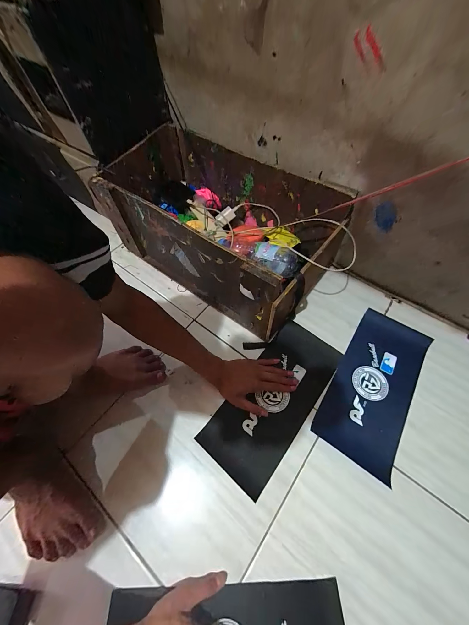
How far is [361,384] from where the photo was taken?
53.5 cm

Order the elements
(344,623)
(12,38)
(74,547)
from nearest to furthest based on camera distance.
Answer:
(344,623) < (74,547) < (12,38)

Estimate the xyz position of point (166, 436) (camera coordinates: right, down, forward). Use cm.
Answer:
(-14.6, 26.5, 49.4)

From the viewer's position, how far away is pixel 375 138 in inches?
16.31

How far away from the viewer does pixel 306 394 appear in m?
0.53

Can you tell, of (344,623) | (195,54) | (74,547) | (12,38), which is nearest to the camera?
(344,623)

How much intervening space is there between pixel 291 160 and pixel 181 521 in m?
0.82

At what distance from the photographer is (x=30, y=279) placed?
169 millimetres

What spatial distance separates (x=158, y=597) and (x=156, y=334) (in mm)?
427

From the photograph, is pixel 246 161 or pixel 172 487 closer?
pixel 172 487

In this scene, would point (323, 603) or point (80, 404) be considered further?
point (80, 404)

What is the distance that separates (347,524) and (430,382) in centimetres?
35.3

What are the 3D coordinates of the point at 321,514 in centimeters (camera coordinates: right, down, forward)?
(16.0, 37.2, 42.5)

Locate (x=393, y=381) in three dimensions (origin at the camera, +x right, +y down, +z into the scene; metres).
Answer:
(0.371, 0.162, 0.538)

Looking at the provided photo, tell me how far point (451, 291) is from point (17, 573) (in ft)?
3.32

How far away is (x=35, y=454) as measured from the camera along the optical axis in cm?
43.5

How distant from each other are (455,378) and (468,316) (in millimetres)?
153

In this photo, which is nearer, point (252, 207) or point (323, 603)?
point (323, 603)

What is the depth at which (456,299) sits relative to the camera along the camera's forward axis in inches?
21.31

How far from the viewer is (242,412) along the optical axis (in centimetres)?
51.5

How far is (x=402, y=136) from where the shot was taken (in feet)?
1.28

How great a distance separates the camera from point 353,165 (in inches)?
18.94

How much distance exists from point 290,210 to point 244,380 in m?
0.46
